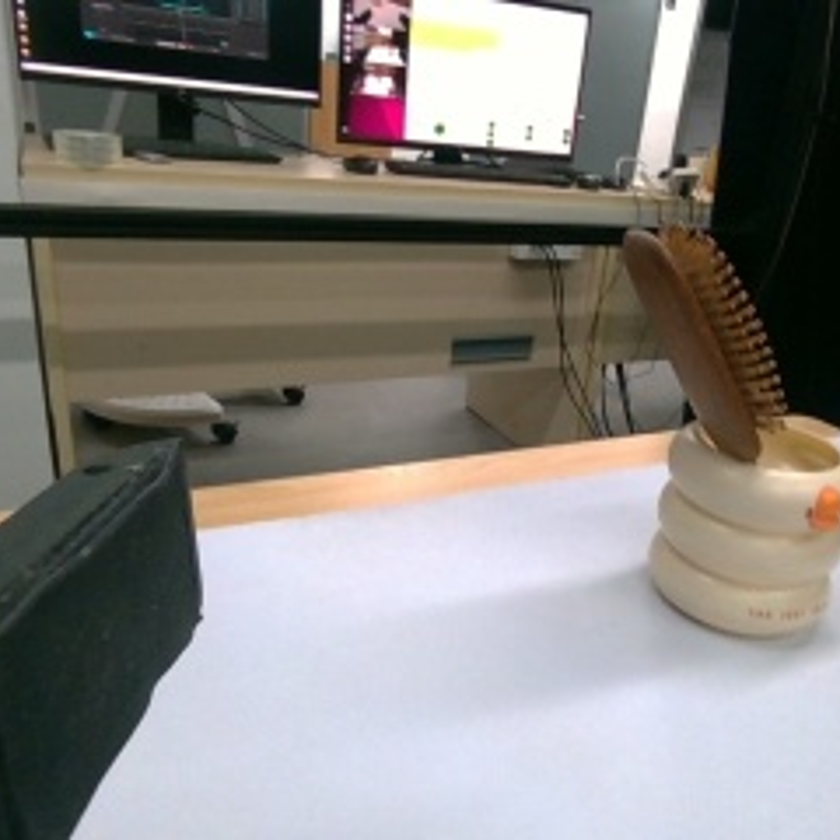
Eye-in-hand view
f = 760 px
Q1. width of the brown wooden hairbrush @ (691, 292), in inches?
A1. 1.7

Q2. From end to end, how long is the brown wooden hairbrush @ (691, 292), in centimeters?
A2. 11.3

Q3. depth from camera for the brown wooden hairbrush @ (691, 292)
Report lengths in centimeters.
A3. 35.1

